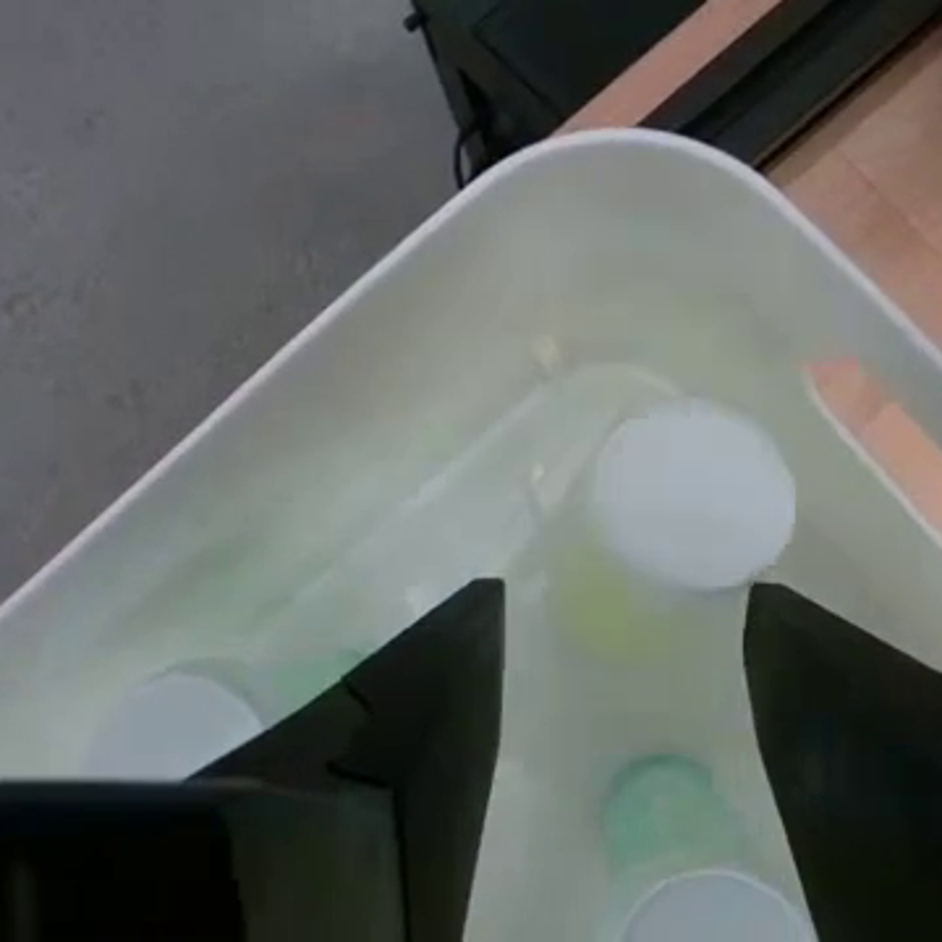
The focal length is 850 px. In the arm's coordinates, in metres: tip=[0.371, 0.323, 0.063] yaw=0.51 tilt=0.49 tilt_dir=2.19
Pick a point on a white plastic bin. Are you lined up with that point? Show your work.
White plastic bin: pixel (624, 283)
Where the gripper would land: (622, 617)
Error right in the image: about 0.001 m
Error up in the image: about 0.055 m
Image right, in the arm's axes = (cos(yaw), sin(yaw)) = (cos(0.51), sin(0.51)) = (0.873, 0.488)
Image up, in the arm's axes = (-sin(yaw), cos(yaw)) = (-0.488, 0.873)
Move = error right * image right + error up * image up = 0.001 * (0.873, 0.488) + 0.055 * (-0.488, 0.873) = (-0.026, 0.049) m
Target = tip + move = (0.371, 0.323) + (-0.026, 0.049) = (0.345, 0.372) m
Length of the move = sqrt((-0.026)^2 + 0.049^2) = 0.055 m
Lined up (within 0.02 m)? 0.055 >= 0.02, so no
